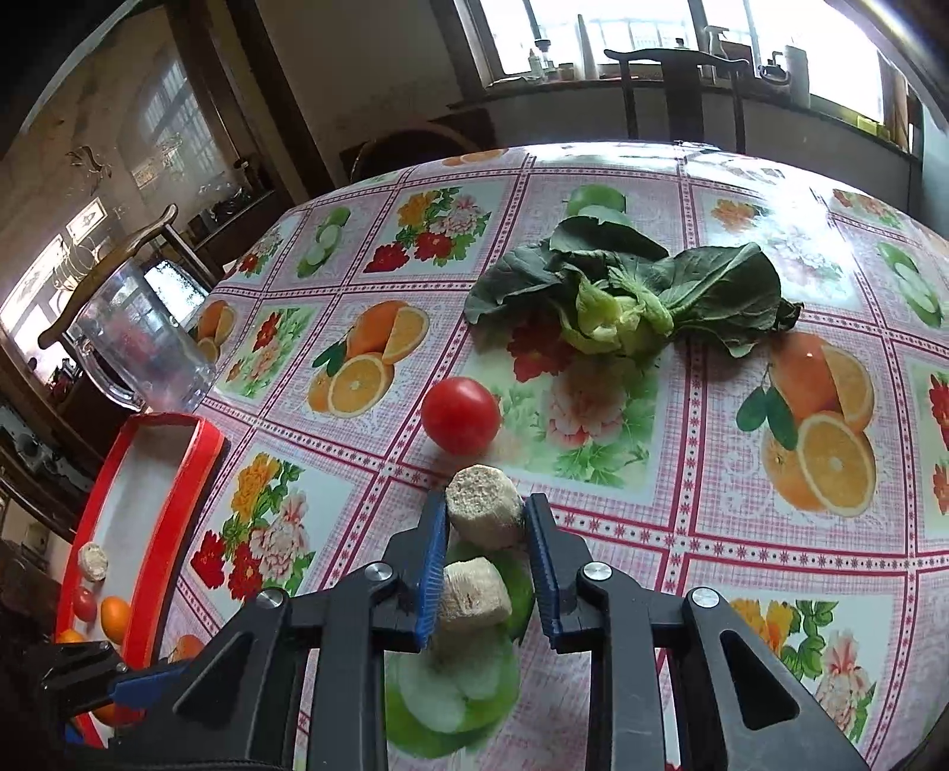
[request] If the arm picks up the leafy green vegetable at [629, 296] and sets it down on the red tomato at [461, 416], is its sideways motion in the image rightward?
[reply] no
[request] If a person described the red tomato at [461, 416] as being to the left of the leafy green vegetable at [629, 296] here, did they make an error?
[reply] no
